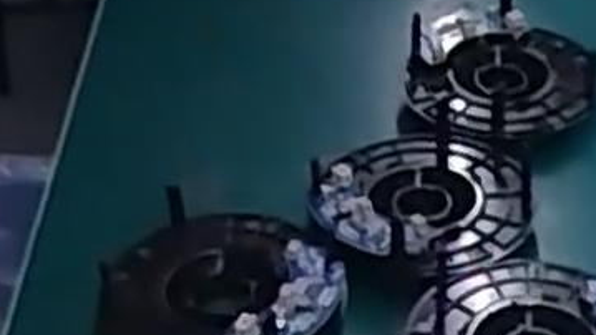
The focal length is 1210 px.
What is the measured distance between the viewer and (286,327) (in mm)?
482

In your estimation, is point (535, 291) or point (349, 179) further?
point (349, 179)

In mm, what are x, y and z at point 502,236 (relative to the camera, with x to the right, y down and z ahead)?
(90, 30, 530)

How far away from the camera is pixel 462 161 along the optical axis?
0.571m

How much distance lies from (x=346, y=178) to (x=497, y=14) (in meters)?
0.147

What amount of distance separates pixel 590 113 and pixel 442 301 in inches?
5.99

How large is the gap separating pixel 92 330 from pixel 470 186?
183mm

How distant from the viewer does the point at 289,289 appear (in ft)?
1.624

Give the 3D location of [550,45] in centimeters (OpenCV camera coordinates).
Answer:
(13.2, -6.4, 63.5)

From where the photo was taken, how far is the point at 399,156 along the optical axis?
0.578 metres

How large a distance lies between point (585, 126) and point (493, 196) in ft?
0.242

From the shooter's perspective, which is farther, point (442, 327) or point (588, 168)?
point (588, 168)

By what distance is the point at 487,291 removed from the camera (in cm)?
50.2

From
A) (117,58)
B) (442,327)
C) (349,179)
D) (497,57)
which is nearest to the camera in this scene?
(442,327)

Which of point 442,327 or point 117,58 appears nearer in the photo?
point 442,327

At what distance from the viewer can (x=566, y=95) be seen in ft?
1.983

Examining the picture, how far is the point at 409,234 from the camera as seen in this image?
0.518 m

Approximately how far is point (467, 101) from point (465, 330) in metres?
0.159

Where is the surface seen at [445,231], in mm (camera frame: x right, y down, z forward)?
(65, 28, 528)

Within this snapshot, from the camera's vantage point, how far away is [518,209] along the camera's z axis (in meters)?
0.545

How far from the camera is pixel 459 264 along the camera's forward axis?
20.16 inches

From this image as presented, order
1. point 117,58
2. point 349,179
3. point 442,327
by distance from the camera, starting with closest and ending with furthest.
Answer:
1. point 442,327
2. point 349,179
3. point 117,58

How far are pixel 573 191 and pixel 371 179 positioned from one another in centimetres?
9.4
